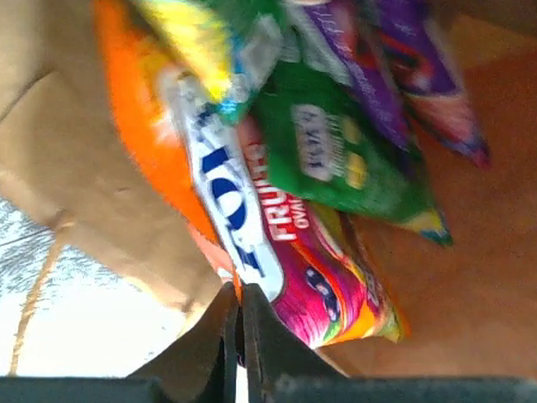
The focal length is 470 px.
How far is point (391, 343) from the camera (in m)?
0.263
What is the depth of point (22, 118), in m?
0.175
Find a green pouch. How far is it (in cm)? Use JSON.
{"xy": [326, 160], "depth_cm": 21.1}
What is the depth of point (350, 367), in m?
0.265
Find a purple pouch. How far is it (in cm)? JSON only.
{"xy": [422, 66], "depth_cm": 22.6}
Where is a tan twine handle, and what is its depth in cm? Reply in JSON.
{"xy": [62, 224], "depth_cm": 18.8}
